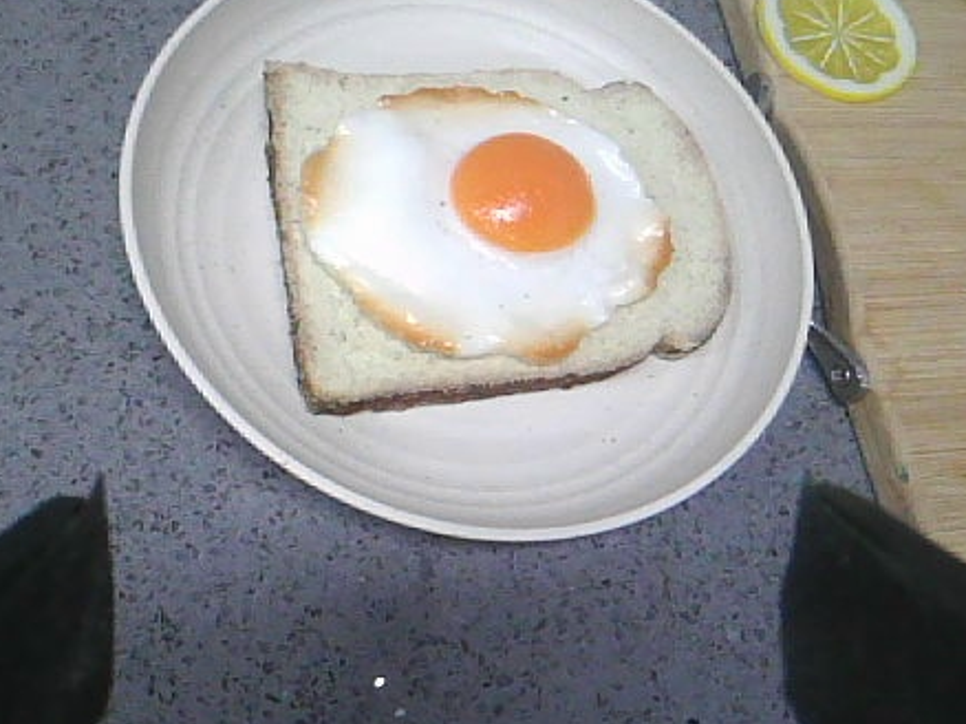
How far is it from the fried egg at pixel <484, 224> over to the plate at pixel <587, 458>, in m? Answer: Around 0.07 meters, point to point.
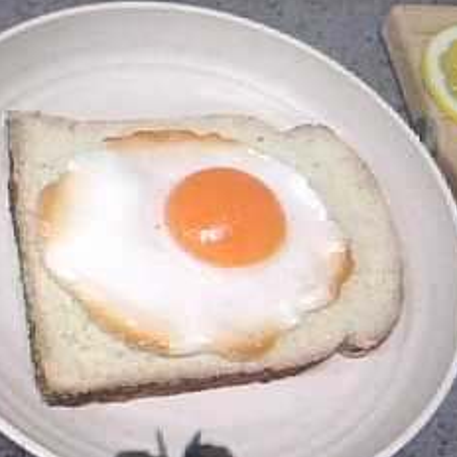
How far is it from the fried egg at pixel <190, 241> over to the thick bread slice at pixel <83, 365>, in m? Answer: Around 0.06 meters, point to point.
